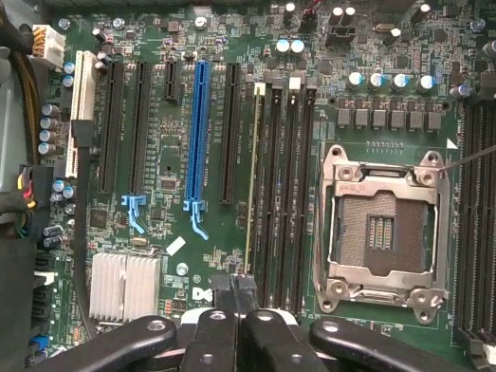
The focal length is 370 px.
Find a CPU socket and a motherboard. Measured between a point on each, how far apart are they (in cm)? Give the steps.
CPU socket: pixel (383, 220), depth: about 22.5 cm
Motherboard: pixel (274, 150), depth: about 23.5 cm
Gap in the image plane: about 7.8 cm
Depth gap = 23.5 - 22.5 = 1.0 cm
Straight-line distance = sqrt(gap in the image plane^2 + depth gap^2) = sqrt(7.8^2 + 1.0^2) = 7.9 cm
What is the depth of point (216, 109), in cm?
24.7
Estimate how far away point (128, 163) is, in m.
0.255
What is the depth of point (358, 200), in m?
0.227
